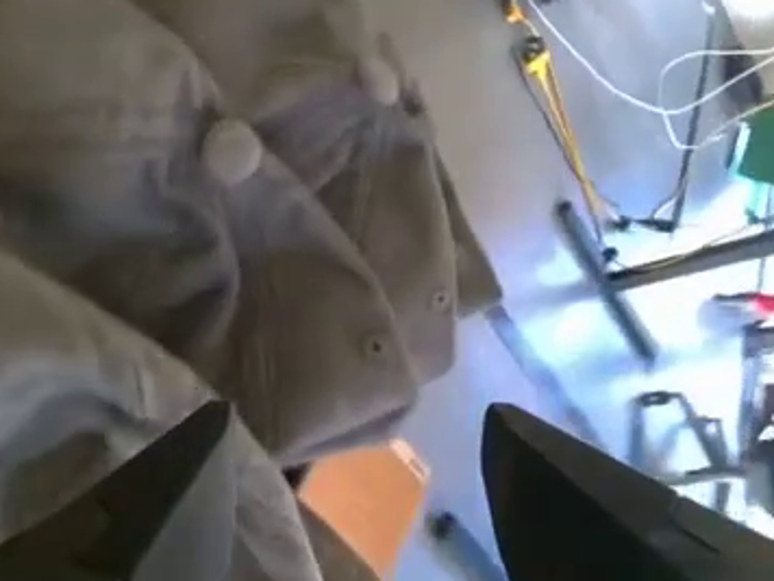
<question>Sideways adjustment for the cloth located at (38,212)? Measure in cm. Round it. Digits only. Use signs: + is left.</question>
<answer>8</answer>
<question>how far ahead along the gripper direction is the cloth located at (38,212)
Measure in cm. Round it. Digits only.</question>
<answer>9</answer>
